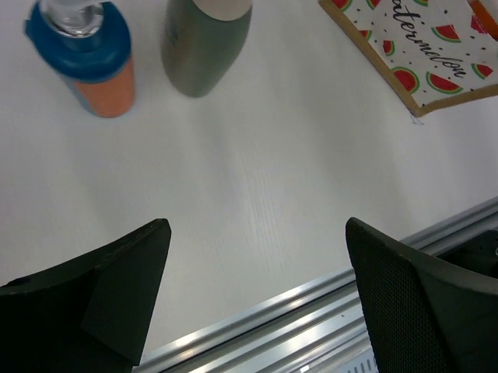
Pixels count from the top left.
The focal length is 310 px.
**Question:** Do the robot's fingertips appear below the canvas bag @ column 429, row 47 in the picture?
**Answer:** Yes.

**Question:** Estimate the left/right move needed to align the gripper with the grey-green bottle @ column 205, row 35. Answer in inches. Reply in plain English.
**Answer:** The arm's lateral step to align the jaws with the grey-green bottle @ column 205, row 35 is 1.4 inches left.

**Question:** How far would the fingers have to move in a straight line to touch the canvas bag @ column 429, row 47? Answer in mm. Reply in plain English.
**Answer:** Measured at the fingertips, my distance to the canvas bag @ column 429, row 47 is 329 millimetres.

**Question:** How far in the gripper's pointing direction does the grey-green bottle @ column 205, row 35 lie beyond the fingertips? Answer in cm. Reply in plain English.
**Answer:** The grey-green bottle @ column 205, row 35 lies ahead of the gripper tips, along the gripper axis, by 14.0 centimetres.

